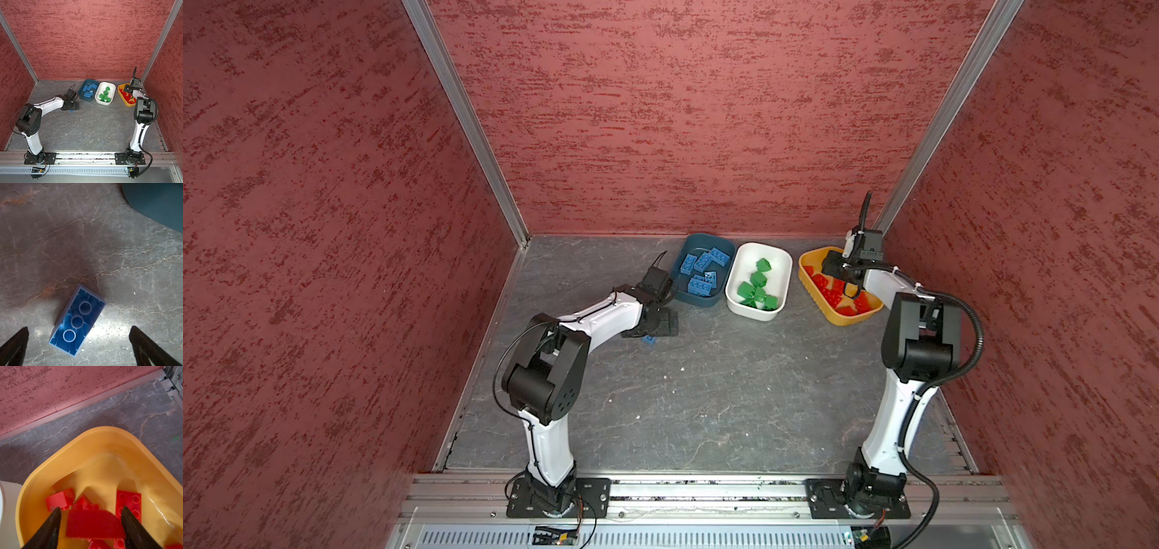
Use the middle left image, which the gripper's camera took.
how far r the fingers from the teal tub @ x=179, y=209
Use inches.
5 inches.
